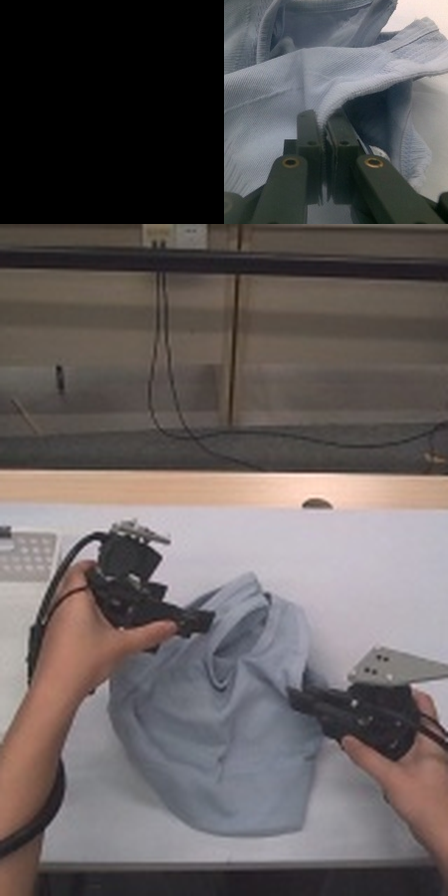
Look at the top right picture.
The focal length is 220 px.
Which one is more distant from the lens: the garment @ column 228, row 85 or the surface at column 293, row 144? garment @ column 228, row 85
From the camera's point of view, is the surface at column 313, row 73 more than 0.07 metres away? Yes
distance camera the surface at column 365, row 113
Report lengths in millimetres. 146
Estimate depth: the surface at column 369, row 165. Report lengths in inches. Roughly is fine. 3
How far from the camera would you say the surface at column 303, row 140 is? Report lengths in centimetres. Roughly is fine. 8
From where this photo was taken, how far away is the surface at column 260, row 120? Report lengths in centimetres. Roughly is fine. 15
